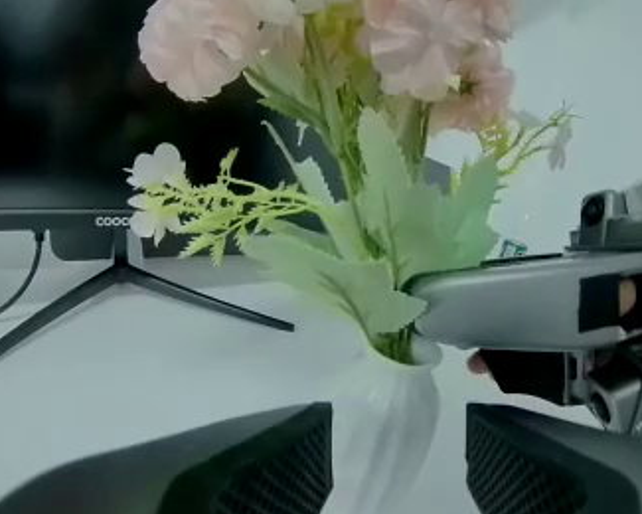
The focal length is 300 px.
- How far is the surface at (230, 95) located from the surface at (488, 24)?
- Approx. 245 mm
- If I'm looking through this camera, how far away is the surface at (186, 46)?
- Approx. 80 mm
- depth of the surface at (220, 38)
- Approx. 79 mm
